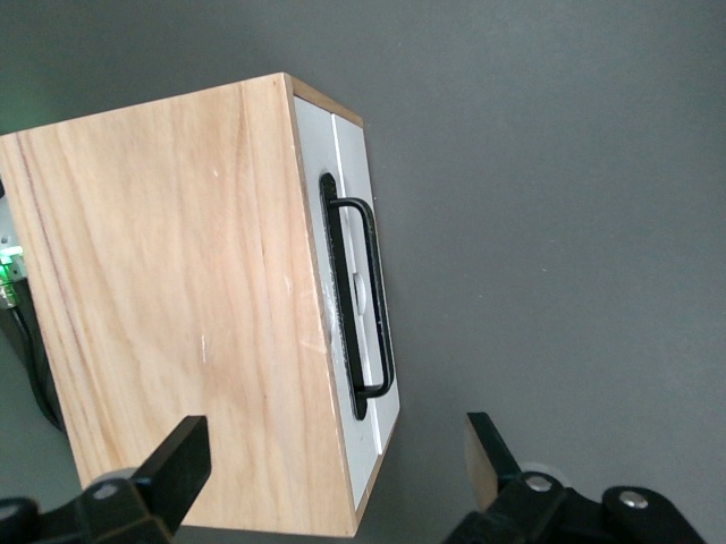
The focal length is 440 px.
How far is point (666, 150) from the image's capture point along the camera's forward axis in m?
0.422

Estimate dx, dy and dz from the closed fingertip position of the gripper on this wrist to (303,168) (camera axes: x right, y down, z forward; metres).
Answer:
(-0.033, -0.137, 0.139)

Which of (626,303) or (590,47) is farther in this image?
(626,303)

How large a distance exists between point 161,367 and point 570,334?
0.404 metres

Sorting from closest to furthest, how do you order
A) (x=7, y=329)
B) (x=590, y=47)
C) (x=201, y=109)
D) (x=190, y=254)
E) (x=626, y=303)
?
(x=201, y=109) < (x=190, y=254) < (x=590, y=47) < (x=626, y=303) < (x=7, y=329)

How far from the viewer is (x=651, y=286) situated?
0.447 m

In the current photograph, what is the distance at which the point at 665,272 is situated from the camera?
1.449 feet

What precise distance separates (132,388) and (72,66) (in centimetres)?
44.8

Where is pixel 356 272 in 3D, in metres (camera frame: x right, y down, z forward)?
(-0.008, -0.004, 0.372)

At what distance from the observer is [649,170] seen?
428 mm

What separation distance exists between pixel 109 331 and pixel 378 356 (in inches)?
8.81

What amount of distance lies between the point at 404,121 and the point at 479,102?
8.0cm

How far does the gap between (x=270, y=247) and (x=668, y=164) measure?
15.32 inches

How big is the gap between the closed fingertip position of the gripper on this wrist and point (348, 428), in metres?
0.191

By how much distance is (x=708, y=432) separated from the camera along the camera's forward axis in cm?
46.0

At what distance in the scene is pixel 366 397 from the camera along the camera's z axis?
0.368 metres

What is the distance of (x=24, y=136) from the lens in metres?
0.338

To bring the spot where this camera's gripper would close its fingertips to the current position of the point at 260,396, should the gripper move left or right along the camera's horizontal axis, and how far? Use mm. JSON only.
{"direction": "left", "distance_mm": 70}

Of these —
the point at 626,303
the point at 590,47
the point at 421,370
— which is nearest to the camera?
the point at 590,47

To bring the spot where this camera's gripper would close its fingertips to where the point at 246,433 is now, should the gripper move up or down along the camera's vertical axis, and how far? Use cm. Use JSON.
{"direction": "down", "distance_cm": 6.1}

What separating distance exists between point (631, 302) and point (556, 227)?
4.33 inches

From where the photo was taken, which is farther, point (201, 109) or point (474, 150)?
point (474, 150)

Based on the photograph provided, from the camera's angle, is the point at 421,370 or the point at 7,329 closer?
the point at 421,370

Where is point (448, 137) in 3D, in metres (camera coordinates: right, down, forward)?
(0.087, -0.148, 0.466)

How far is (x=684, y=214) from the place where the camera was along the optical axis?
42.8 cm

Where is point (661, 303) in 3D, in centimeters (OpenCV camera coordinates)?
(30.3, 2.7, 44.8)

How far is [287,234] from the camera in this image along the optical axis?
303 millimetres
